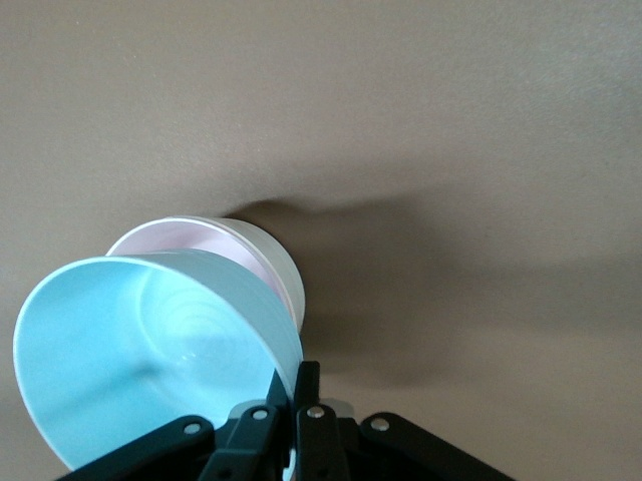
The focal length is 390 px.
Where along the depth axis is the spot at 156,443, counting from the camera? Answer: 10.3 centimeters
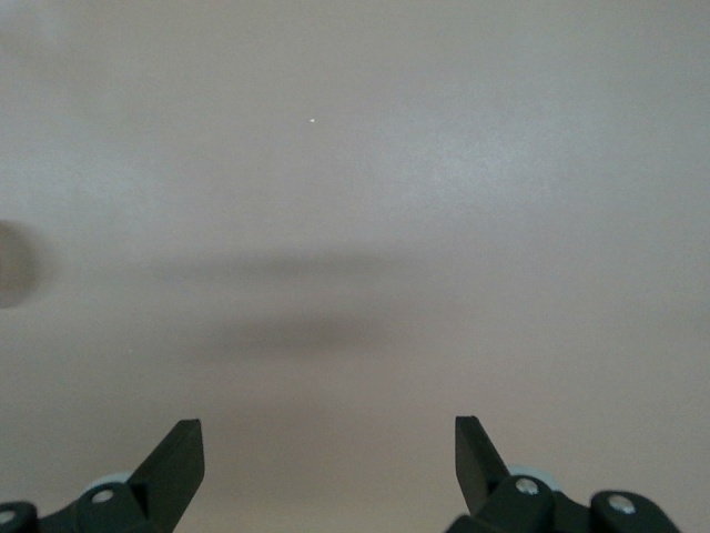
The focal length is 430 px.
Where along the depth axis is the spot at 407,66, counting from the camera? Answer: 49.9 centimeters
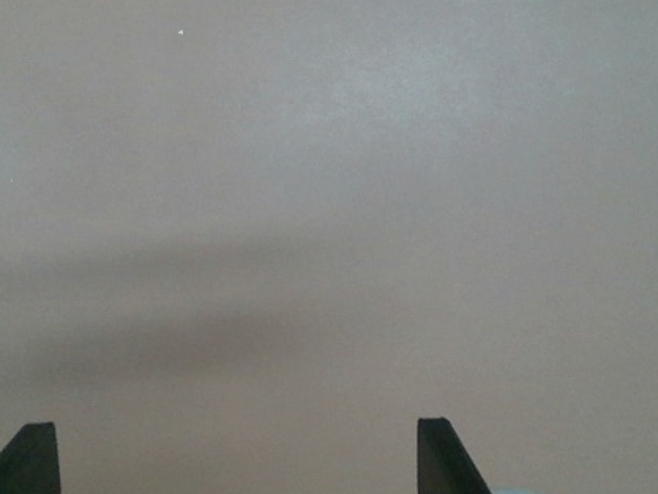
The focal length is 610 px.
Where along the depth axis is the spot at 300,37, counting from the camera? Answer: 58.0 centimeters
